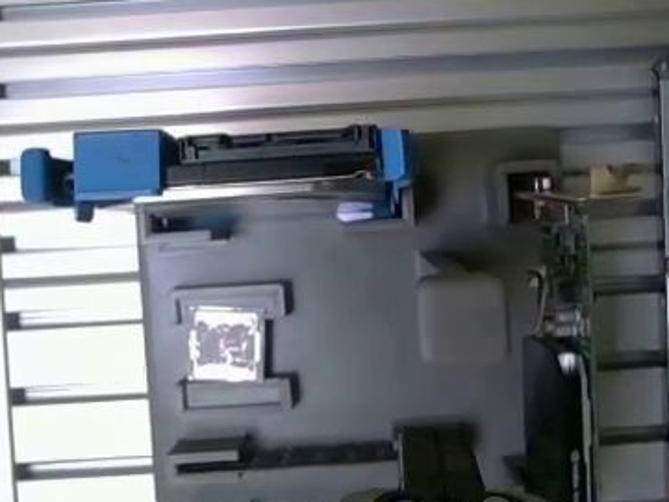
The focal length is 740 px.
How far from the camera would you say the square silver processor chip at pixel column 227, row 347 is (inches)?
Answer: 14.1 in
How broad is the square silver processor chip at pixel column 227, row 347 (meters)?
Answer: 0.037 m
